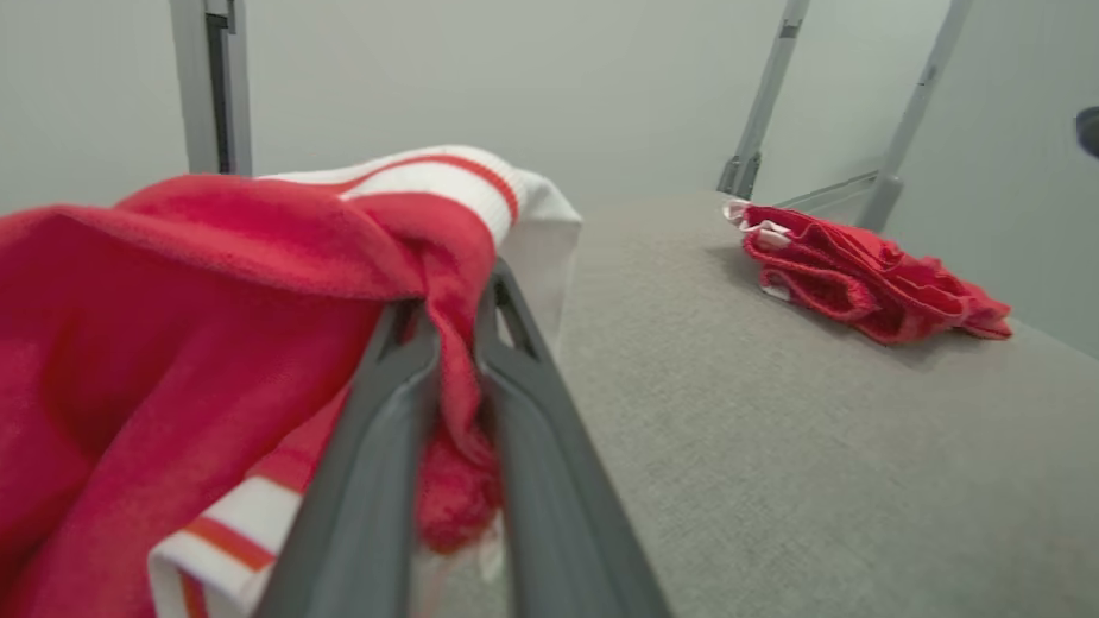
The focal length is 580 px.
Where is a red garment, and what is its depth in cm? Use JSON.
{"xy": [840, 266], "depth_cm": 39.8}
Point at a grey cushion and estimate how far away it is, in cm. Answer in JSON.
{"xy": [951, 484], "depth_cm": 29.8}
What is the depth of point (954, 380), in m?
0.375
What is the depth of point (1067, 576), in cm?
25.7
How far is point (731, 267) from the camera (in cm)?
48.4
